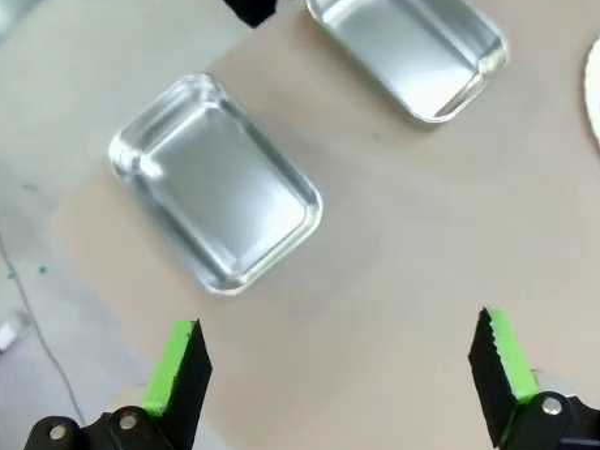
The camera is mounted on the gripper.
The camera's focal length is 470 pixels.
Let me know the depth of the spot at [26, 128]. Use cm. 143.3
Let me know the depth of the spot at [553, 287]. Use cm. 44.4
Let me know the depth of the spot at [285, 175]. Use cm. 45.4
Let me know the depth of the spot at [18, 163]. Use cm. 142.4
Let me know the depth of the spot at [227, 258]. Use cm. 45.5
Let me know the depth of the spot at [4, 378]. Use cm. 134.8
